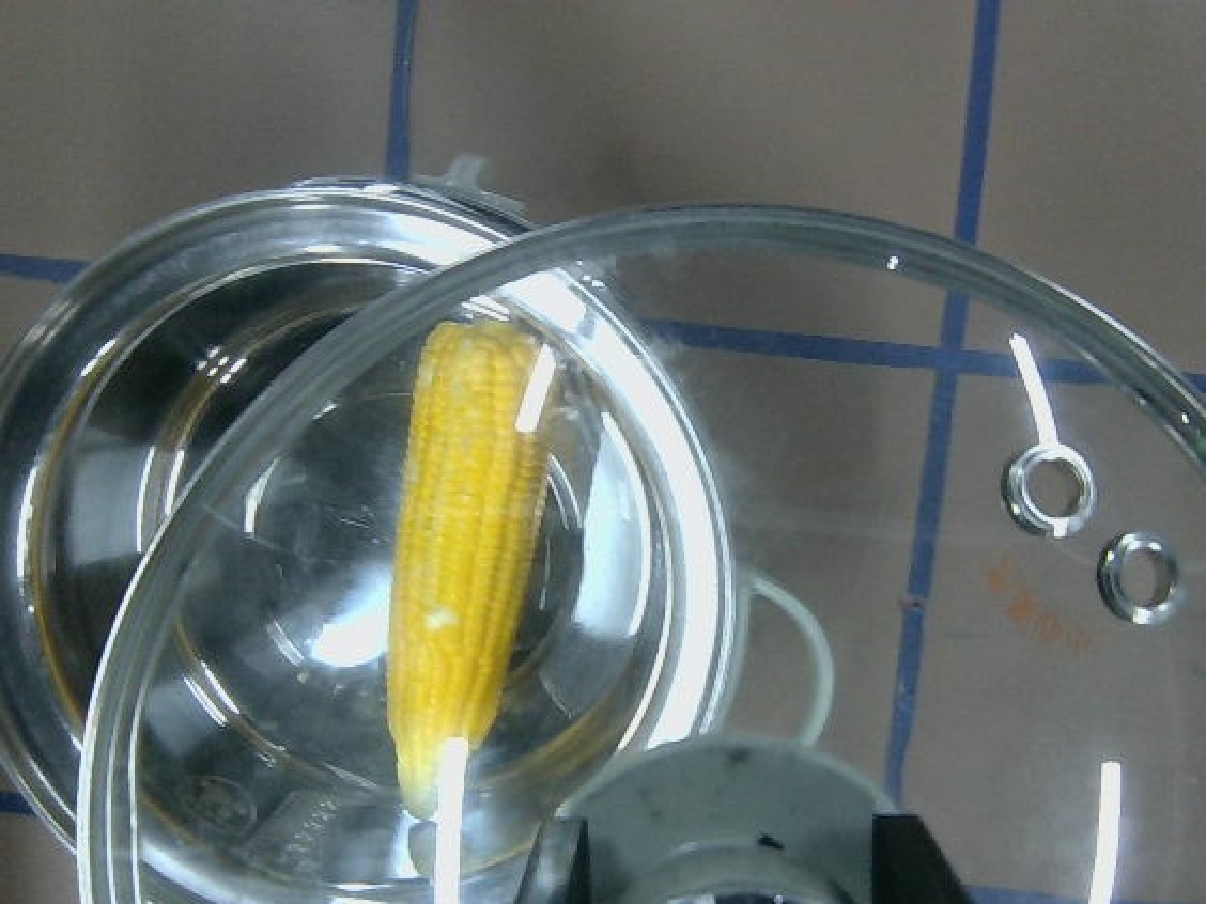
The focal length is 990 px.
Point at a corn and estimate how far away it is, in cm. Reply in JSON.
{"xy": [475, 447], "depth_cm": 33.2}
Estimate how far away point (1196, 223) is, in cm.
41.5
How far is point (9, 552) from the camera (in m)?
0.32
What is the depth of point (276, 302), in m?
0.34
